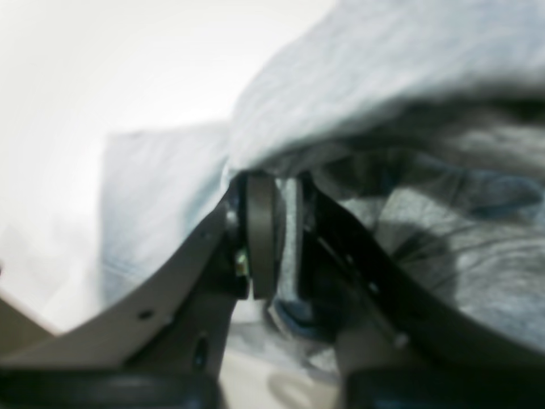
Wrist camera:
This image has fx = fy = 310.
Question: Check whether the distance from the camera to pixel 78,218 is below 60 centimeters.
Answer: yes

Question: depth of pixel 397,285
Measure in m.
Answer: 0.064 meters from the camera.

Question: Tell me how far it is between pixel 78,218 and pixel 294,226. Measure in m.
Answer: Estimated: 0.290 meters.

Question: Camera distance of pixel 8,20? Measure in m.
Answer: Estimated at 0.349 meters.

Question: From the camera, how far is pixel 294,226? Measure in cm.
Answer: The depth is 9.5 centimeters.

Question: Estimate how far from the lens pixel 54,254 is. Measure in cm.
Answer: About 33.4 centimeters from the camera.

